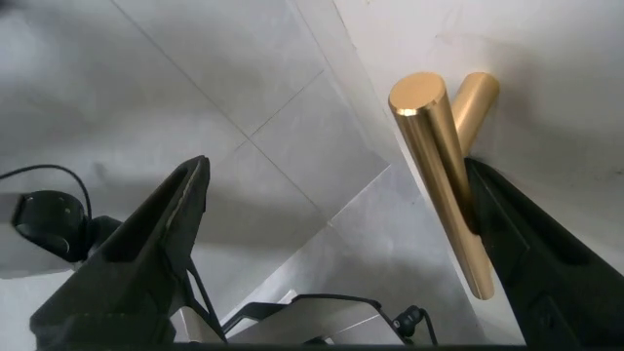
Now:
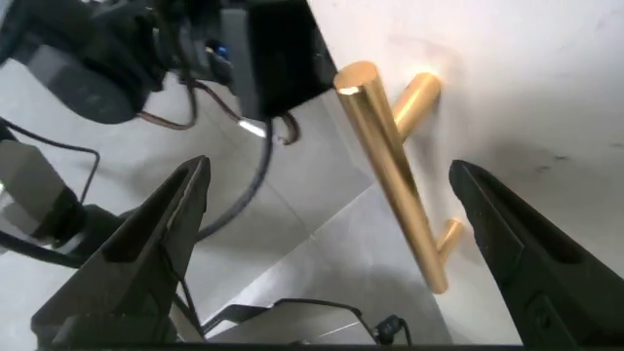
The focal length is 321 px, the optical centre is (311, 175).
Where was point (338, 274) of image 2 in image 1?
[358, 261]
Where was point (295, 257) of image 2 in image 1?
[313, 247]
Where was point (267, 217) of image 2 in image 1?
[284, 207]
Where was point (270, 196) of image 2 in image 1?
[285, 187]
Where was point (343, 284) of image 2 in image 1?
[364, 271]
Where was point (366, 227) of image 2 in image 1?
[384, 212]
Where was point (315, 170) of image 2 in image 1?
[331, 157]
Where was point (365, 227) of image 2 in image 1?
[383, 213]
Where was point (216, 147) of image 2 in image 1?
[231, 139]
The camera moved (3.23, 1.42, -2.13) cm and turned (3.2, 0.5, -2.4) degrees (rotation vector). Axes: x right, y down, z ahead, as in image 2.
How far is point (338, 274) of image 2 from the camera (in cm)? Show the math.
Match in image 1: (358, 261)
Lens distortion: small
With the camera's turn undone = (358, 261) rotated by (-3.2, -0.5, 2.4) degrees = (352, 282)
Shift in x = 352 − 338 = 14 px
Pixels from centre = 352 − 311 = 41 px
Depth = (focal length × move right − pixels from centre × move ahead) / shift = (321 × 3.23 − 41 × (-2.13)) / 14 = (1036.83 − (-87.33)) / 14 = 1124.16 / 14 = 80.3 cm
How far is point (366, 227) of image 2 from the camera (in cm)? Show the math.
Match in image 1: (384, 212)
Lens distortion: small
With the camera's turn undone = (384, 212) rotated by (-3.2, -0.5, 2.4) degrees = (380, 233)
Shift in x = 380 − 366 = 14 px
Pixels from centre = 380 − 311 = 69 px
Depth = (focal length × move right − pixels from centre × move ahead) / shift = (321 × 3.23 − 69 × (-2.13)) / 14 = (1036.83 − (-146.97)) / 14 = 1183.8 / 14 = 84.6 cm
